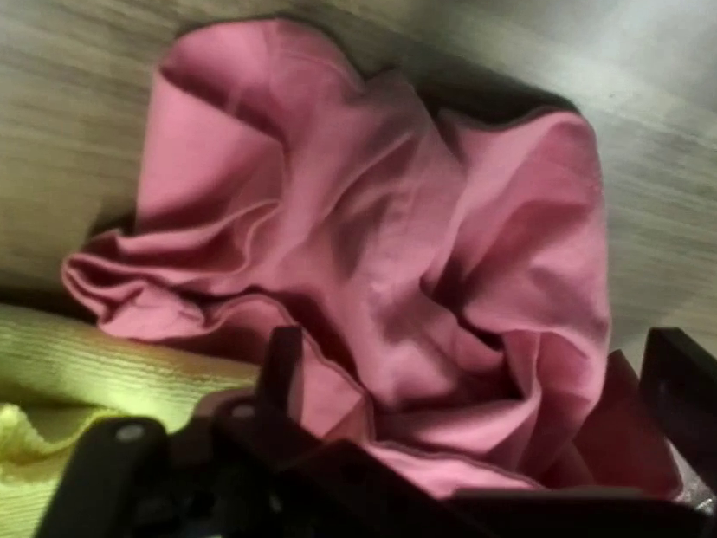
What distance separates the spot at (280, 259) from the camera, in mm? About 181 millimeters.
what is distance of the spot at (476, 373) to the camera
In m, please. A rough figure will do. About 0.20 meters.
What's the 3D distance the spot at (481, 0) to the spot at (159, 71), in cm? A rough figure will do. About 8 centimeters.
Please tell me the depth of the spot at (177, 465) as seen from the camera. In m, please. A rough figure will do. About 0.11 meters.
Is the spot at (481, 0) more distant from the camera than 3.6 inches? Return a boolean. True
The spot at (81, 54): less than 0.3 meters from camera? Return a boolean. True
